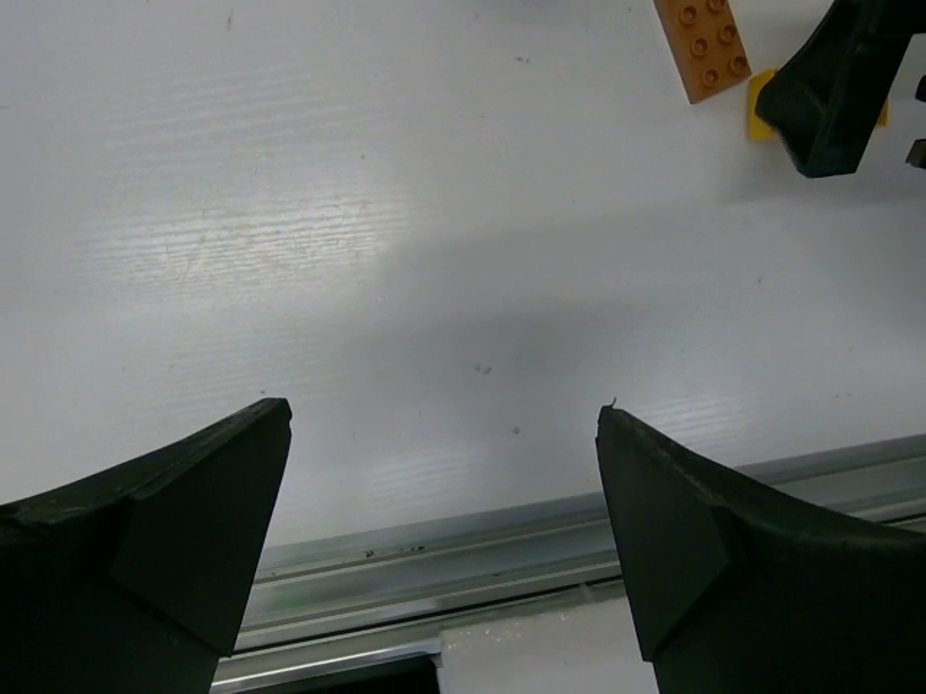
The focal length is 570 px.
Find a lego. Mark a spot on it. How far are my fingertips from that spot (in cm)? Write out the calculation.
Where the fingertips would meet: at (439, 415), depth ≈ 14.9 cm
Lego: at (699, 28), depth ≈ 28.4 cm
Forward = object depth − fingertip depth = 28.4 − 14.9 = 13.5 cm
Right of the fingertips ≈ 12.5 cm
Down from the fingertips ≈ -18.0 cm
Total distance = √(forward² + right² + down²) = √(13.5² + 12.5² + (-18.0)²) = 25.7 cm
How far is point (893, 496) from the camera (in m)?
0.366
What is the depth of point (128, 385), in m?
0.292
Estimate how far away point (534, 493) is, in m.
0.326
